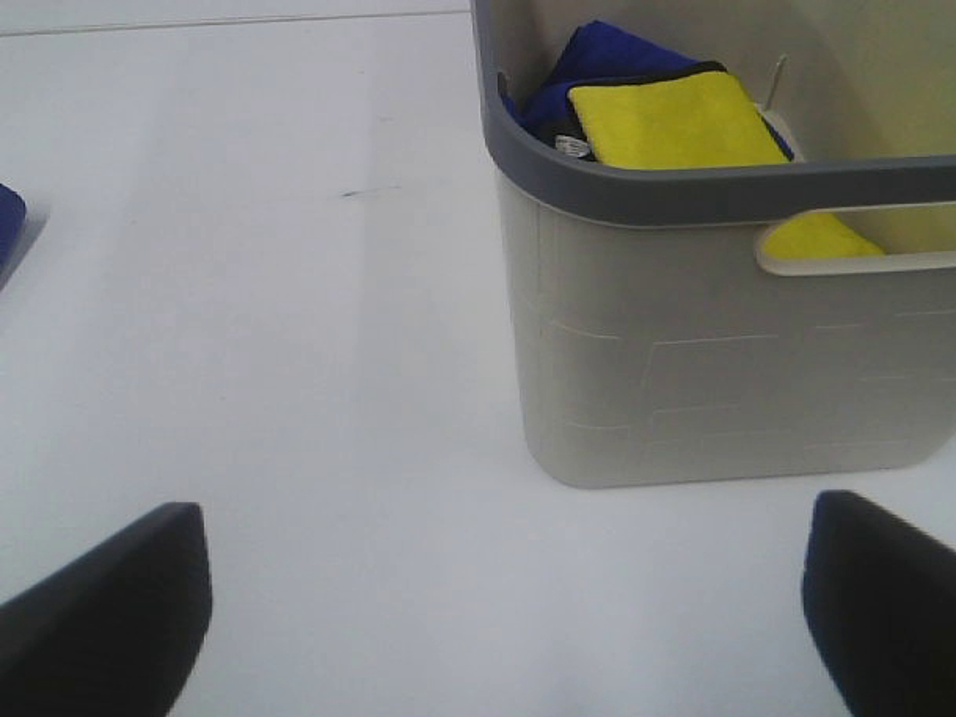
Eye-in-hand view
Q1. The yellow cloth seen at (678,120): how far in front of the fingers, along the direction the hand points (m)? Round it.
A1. approx. 0.39 m

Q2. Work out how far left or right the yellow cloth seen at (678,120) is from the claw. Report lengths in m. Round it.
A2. right: 0.12 m

